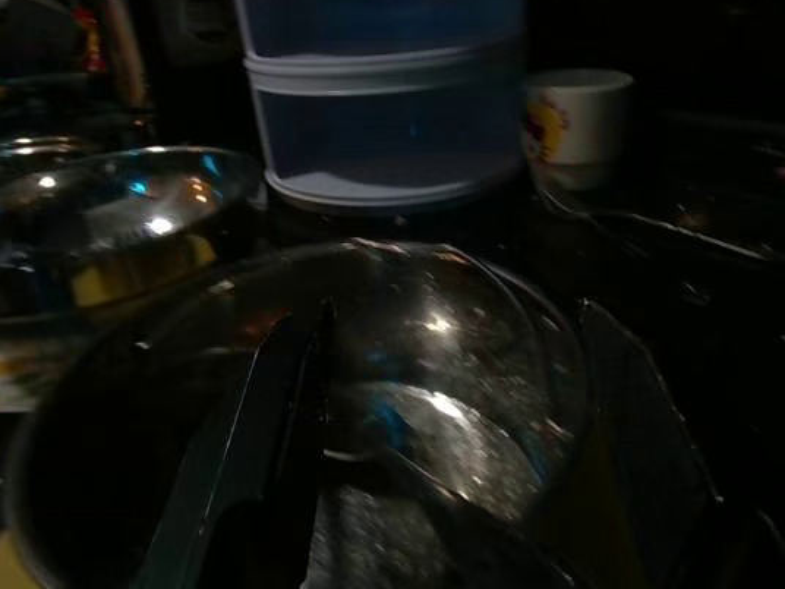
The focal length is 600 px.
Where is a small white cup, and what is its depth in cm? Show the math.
Location: (577, 106)
Edge pixels: (522, 123), (623, 133)
Span in pixels = √((623 − 522)² + (133 − 123)²) = 101 px
Real span ≈ 7.6 cm
Depth = focal length × real span ÷ span in pixels = 600 × 7.6 ÷ 101 = 45.1 cm
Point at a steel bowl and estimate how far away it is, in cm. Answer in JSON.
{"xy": [450, 347], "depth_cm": 23.3}
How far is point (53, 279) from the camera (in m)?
0.258
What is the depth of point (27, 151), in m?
0.511
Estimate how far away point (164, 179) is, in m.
0.364
